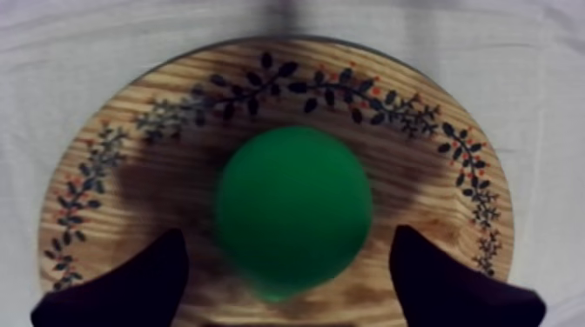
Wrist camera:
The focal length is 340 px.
A gripper closing on the green pear at <292, 209> needs an opening of about six centimetres.
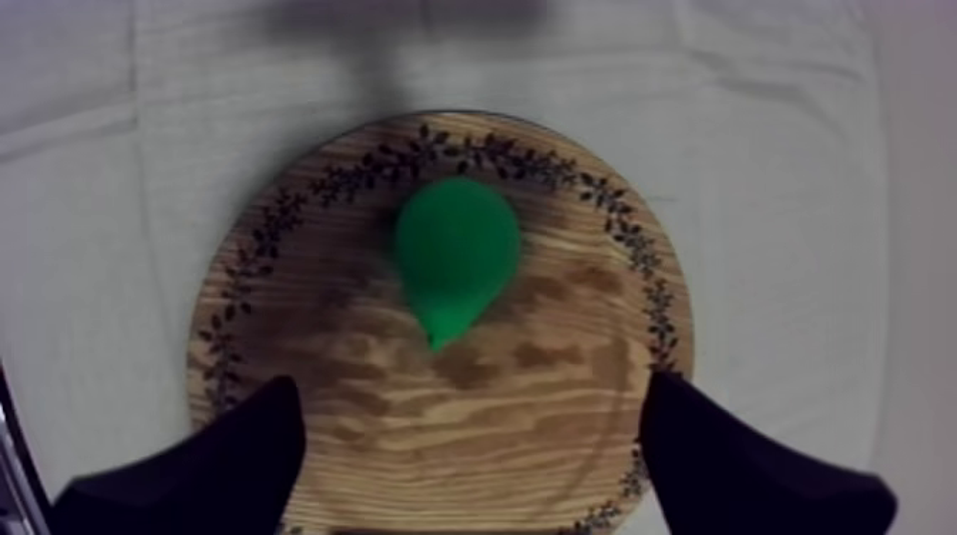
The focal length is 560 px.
A gripper closing on the pear at <456, 256> needs an opening of about six centimetres.
